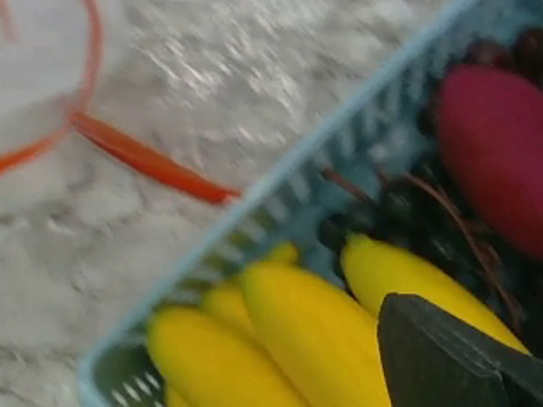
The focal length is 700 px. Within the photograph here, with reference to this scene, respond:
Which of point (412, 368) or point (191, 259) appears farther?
point (191, 259)

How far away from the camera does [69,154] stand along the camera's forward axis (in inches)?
15.28

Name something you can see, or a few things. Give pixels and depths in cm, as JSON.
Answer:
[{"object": "light blue basket", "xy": [345, 133], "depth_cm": 30.8}]

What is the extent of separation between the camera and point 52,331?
0.376 metres

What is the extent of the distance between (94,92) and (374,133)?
0.160 m

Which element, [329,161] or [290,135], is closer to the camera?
[329,161]

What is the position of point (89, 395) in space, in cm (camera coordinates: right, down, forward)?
(-7.7, 8.1, 28.4)

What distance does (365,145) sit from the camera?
0.347 metres

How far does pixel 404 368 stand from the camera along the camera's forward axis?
0.441 ft

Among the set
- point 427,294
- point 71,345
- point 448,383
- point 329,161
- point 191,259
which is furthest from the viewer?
point 71,345

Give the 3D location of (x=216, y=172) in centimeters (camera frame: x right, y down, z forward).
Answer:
(-3.0, -1.7, 37.9)

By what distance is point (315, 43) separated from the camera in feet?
1.254

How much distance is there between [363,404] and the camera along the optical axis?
21.0cm

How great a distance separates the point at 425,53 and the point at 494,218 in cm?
7.9

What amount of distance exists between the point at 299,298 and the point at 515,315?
107 mm

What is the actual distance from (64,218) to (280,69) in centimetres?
14.5

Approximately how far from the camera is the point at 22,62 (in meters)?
0.398

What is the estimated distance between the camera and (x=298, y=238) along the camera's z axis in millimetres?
355
